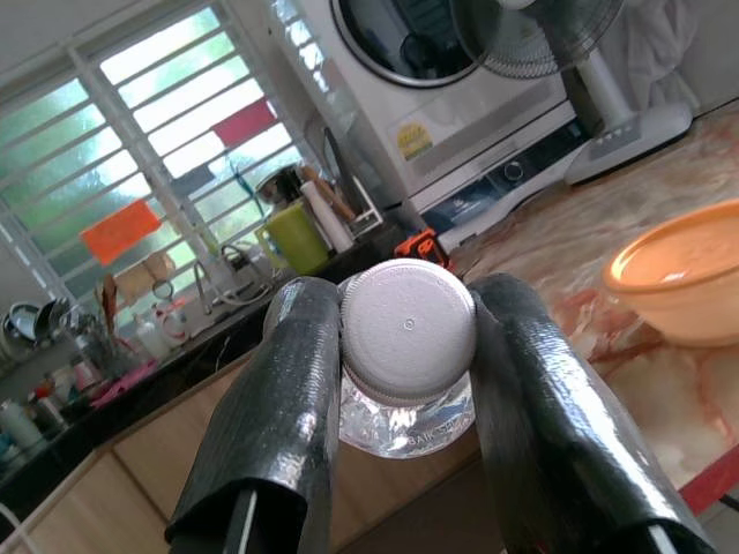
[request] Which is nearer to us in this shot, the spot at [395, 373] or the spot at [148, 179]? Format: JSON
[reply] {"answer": "spot at [395, 373]"}
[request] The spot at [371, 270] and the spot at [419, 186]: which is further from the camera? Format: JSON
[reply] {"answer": "spot at [419, 186]"}
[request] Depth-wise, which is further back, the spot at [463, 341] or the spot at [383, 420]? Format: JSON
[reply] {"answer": "spot at [383, 420]"}
